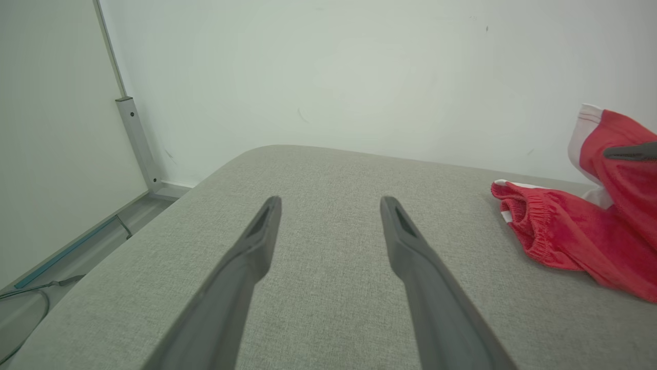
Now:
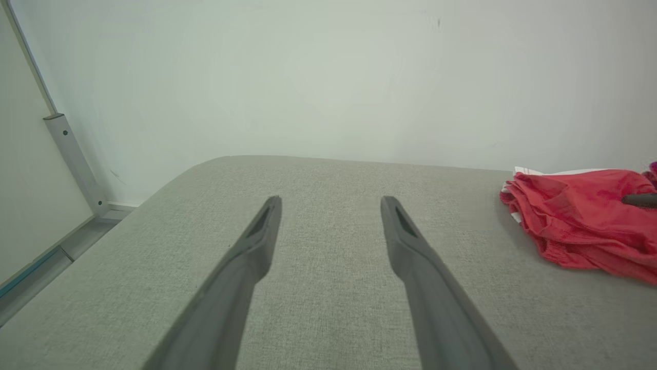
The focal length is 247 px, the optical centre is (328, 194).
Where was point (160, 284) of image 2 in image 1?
[231, 243]
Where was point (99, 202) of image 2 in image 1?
[154, 180]
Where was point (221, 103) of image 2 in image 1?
[272, 96]
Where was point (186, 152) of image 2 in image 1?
[234, 139]
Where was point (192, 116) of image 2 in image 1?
[244, 107]
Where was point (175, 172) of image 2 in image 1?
[223, 157]
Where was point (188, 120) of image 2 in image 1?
[240, 110]
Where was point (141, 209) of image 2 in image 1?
[206, 183]
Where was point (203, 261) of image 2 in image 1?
hidden
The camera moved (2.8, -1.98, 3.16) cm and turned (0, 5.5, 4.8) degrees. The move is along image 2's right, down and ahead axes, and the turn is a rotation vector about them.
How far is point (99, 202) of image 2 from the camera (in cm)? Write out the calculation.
Match in image 1: (154, 180)
Lens distortion: too large to triangulate
Depth by eye ≈ 65.3 cm
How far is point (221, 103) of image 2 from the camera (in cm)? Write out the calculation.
Match in image 1: (272, 96)
Lens distortion: small
With the camera's turn undone = (272, 96) rotated by (0, -5.5, -4.8) degrees = (238, 99)
Parallax in x = 238 - 221 = 17 px
Pixels from centre = 238 - 328 = -90 px
Depth = (focal length * move right - pixels from centre * move ahead) / parallax = (247 * 2.8 - (-90) * 3.16) / 17 = (691.6 - (-284.4)) / 17 = 976 / 17 = 57.4 cm
